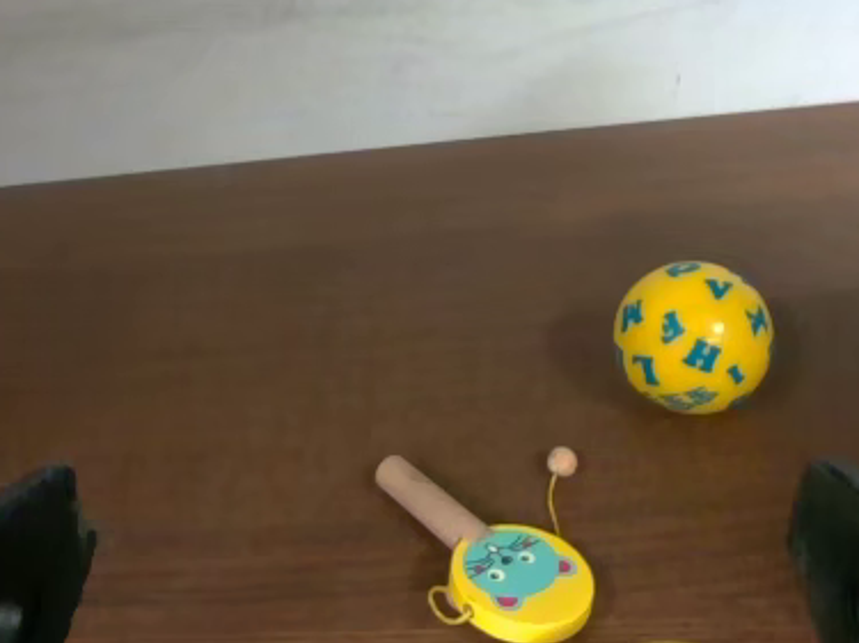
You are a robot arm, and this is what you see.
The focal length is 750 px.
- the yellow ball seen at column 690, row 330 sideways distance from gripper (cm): right 10.2
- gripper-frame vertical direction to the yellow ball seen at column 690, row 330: down
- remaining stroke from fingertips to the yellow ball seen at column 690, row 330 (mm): 194
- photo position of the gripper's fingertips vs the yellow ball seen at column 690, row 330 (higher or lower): lower
